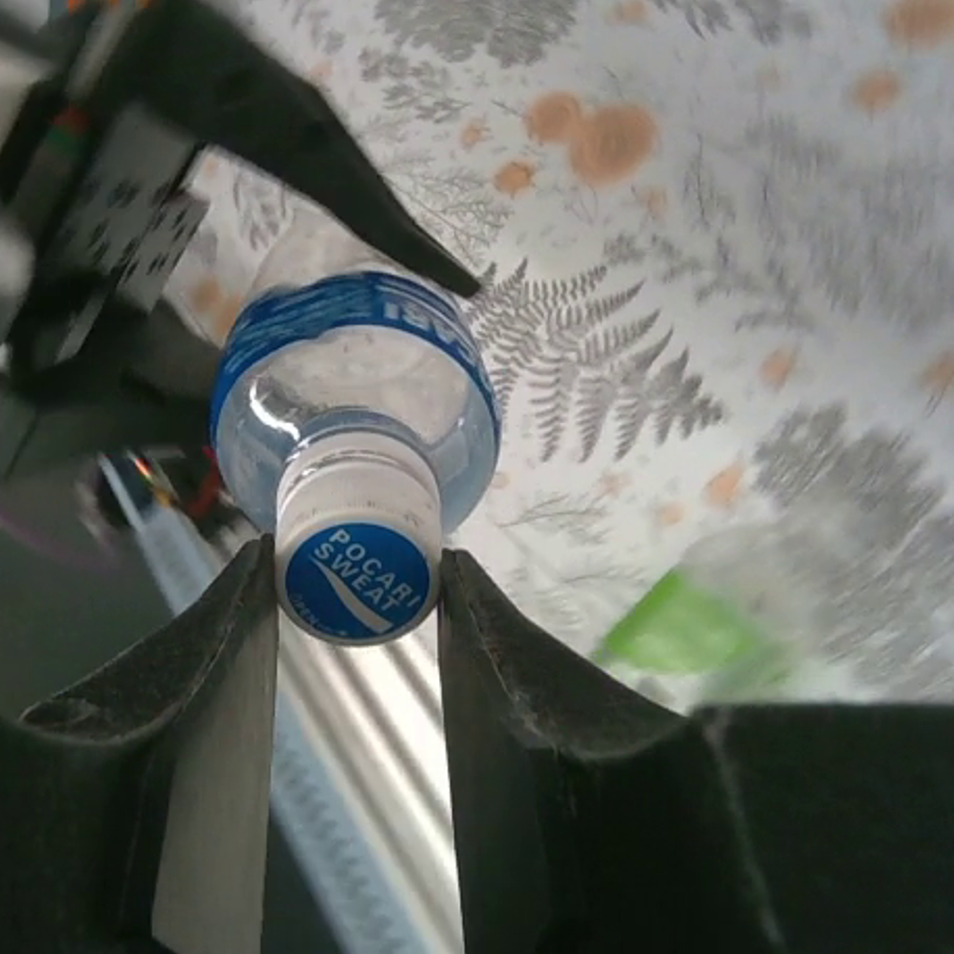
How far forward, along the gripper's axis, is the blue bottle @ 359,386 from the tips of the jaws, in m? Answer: ~0.037m
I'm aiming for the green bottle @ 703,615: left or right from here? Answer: right
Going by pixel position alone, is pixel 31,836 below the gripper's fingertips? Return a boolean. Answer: true
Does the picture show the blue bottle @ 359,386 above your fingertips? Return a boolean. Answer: true
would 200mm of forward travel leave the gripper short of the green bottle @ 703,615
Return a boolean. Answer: false
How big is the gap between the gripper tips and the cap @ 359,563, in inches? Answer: ~0.7in
